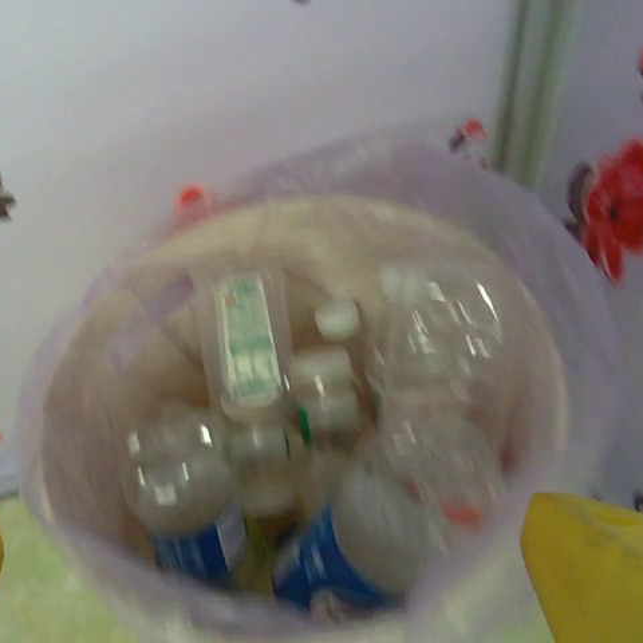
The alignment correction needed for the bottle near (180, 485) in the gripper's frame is 0.037 m left and 0.113 m down.
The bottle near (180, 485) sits 0.180 m from the gripper's fingertips.
